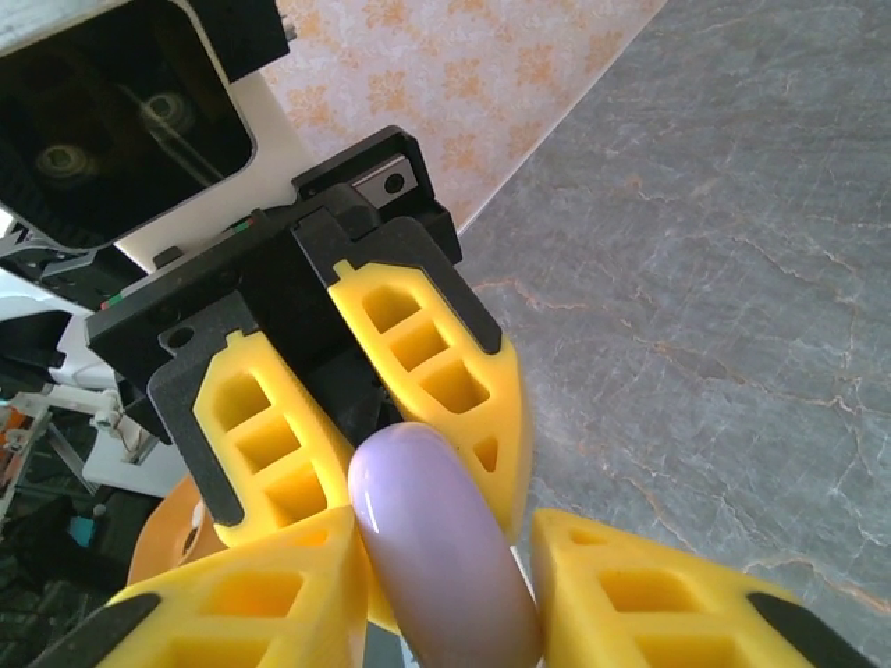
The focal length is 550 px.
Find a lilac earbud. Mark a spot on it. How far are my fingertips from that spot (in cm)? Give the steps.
Where the fingertips would meet: pixel (453, 534), depth: about 9.3 cm
Lilac earbud: pixel (437, 549), depth: about 7.8 cm
Forward = object depth - fingertip depth = 7.8 - 9.3 = -1.5 cm
Right of the fingertips: about -0.2 cm
Down from the fingertips: about -0.4 cm
Straight-line distance = sqrt(forward^2 + right^2 + down^2) = sqrt((-1.5)^2 + (-0.2)^2 + (-0.4)^2) = 1.6 cm
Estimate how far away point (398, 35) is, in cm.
61.8
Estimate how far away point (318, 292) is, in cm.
14.1
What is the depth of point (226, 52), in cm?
9.9
